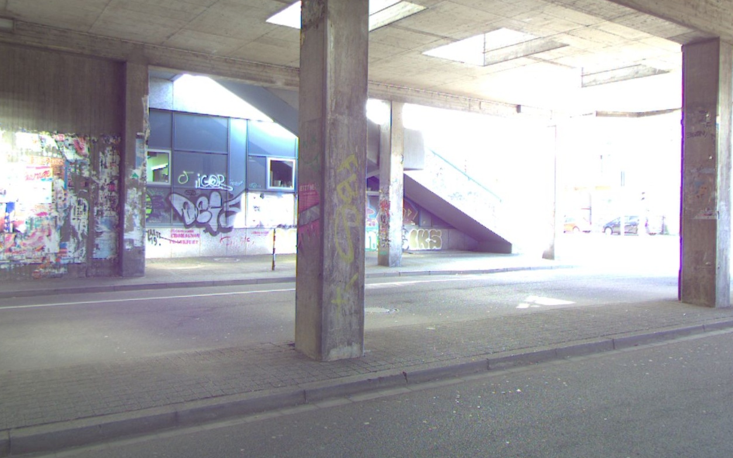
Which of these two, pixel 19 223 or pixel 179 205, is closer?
pixel 19 223

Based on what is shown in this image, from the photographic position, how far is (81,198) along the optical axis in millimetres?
11488

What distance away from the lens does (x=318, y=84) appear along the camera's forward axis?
5.15m

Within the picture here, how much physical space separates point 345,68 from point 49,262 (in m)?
8.90

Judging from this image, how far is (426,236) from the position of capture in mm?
21725

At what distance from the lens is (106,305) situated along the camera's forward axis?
28.0 feet

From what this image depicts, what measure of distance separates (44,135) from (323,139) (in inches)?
335

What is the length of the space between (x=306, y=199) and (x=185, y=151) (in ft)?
39.3

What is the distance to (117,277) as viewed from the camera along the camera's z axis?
11091 mm

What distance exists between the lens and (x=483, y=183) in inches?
924

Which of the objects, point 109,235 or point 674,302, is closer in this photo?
point 674,302

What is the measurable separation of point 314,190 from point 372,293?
5253 mm

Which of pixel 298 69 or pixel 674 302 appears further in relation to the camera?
pixel 674 302

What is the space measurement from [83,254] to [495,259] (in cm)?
1173

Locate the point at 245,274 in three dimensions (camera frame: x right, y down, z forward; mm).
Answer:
(-2653, 950, 12391)

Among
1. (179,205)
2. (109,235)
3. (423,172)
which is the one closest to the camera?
(109,235)

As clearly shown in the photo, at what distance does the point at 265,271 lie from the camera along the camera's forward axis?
12888 mm

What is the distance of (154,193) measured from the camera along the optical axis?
15.8 m

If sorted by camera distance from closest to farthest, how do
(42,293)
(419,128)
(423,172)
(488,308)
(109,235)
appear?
(488,308) < (42,293) < (109,235) < (423,172) < (419,128)

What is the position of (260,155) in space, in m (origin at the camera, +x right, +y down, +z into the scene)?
(-3.30, -2.21, 17.62)

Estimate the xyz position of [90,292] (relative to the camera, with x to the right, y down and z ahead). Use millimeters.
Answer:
(-4849, 1067, 9790)

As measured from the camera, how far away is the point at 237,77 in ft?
44.9

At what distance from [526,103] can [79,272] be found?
1434cm
